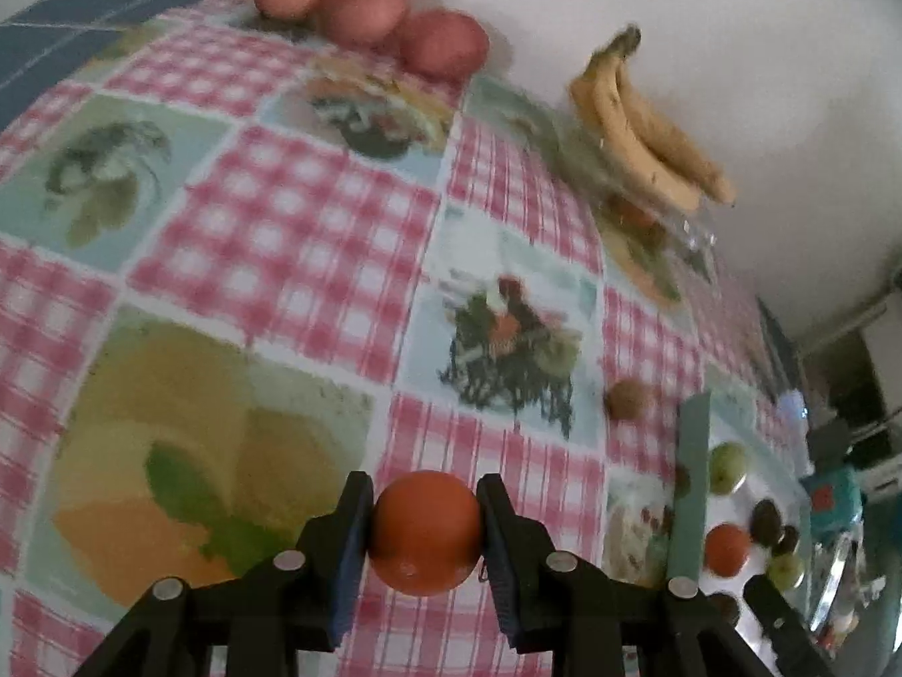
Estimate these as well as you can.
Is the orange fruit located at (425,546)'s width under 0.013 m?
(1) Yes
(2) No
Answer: (2)
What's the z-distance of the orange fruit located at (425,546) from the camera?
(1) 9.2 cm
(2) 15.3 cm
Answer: (1)
